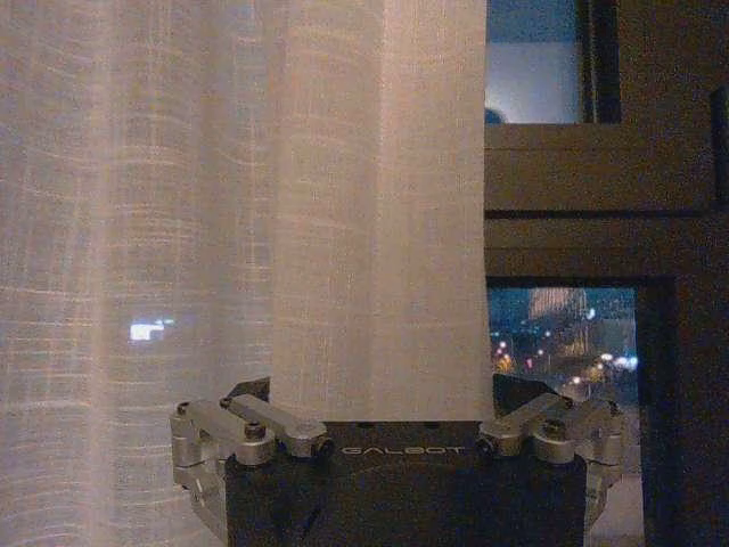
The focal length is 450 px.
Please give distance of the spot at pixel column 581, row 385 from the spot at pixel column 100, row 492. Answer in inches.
It's about 13.9 inches.
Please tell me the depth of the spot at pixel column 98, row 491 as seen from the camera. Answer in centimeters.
Roughly 21.4 centimeters from the viewpoint.
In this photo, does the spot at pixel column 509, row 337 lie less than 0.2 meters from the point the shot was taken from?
No
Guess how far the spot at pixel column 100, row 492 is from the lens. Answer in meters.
The camera is 0.214 meters from the spot at pixel column 100, row 492.
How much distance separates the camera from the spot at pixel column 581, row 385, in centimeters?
38.1 centimeters, roughly.
